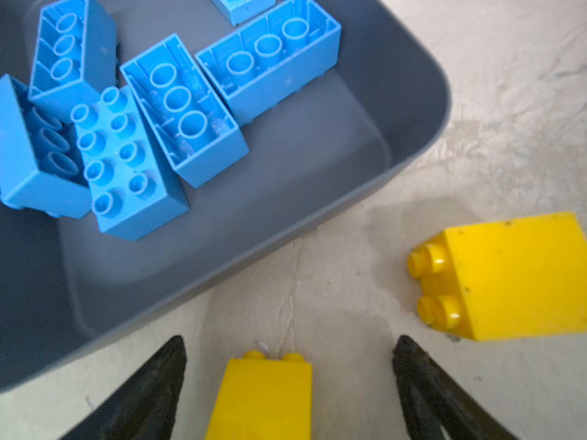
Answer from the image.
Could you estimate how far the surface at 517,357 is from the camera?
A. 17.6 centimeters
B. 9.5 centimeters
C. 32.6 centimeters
B
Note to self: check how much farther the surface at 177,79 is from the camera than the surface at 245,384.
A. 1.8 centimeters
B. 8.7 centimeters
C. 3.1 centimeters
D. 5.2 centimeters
C
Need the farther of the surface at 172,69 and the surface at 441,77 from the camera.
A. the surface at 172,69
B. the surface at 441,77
A
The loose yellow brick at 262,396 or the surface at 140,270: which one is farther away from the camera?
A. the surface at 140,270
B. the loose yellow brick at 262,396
A
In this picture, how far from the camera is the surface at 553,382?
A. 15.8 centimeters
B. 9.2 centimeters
B
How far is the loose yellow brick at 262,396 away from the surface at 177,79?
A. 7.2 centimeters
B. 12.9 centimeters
B
